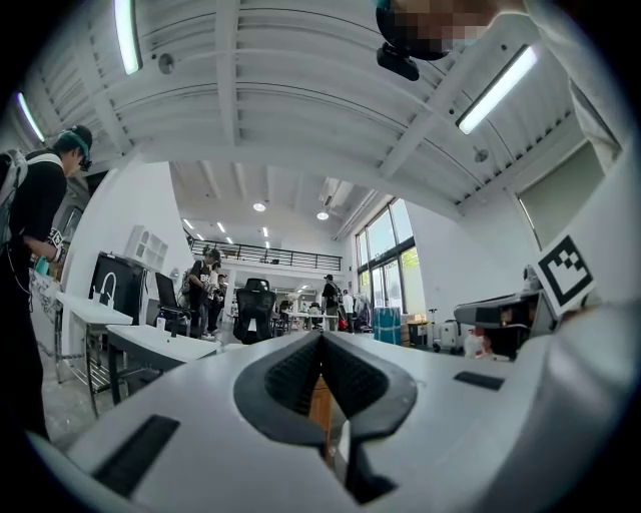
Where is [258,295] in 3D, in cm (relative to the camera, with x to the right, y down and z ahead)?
(-78.3, 50.7, 183.7)

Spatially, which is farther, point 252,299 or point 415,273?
point 415,273

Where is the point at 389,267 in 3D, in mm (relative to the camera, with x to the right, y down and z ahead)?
(2385, 386, 4909)

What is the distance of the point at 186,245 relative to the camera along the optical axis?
3868mm

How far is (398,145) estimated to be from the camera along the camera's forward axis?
147.4cm

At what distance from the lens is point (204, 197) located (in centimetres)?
592.2

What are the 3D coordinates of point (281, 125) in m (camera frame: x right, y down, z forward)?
(-0.426, -1.473, 1.368)

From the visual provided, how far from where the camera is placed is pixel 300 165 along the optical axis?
63.17 inches

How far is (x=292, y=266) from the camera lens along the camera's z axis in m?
6.680

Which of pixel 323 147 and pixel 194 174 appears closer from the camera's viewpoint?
pixel 323 147

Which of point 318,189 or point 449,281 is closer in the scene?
point 449,281

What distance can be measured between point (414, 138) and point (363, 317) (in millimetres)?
5519

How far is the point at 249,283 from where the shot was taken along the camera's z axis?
1852mm

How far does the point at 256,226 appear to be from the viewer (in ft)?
21.085

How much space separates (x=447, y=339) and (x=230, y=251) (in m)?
7.952

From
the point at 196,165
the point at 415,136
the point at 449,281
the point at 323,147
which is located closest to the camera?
the point at 415,136

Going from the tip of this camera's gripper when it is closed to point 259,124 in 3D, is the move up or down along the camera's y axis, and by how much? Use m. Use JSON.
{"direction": "up", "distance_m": 1.547}

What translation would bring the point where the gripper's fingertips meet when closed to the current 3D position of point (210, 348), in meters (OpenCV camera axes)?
(-0.771, 0.596, 0.716)

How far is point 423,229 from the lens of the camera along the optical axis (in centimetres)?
329.9

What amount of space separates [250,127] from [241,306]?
7.155ft

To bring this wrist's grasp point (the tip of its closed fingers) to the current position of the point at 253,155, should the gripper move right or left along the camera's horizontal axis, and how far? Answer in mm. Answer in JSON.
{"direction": "left", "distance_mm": 754}

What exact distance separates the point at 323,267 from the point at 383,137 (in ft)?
19.370

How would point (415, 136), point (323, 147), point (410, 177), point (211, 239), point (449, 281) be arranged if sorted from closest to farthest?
point (415, 136)
point (323, 147)
point (410, 177)
point (449, 281)
point (211, 239)

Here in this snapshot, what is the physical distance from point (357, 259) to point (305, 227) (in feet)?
9.183

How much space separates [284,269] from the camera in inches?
262.14

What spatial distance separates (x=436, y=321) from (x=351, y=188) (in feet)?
16.828

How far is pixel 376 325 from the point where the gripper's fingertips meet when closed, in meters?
3.631
